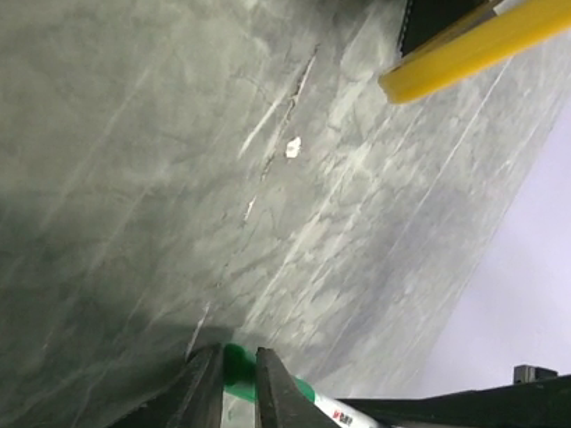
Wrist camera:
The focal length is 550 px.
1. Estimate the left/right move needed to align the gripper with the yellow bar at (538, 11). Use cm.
That's 4 centimeters to the right.
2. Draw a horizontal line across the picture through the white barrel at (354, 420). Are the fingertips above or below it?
The fingertips appear above the white barrel at (354, 420) in the picture.
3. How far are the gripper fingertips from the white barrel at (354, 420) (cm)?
The white barrel at (354, 420) is 8 centimeters away.
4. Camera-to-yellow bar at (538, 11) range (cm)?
Roughly 7 centimeters.
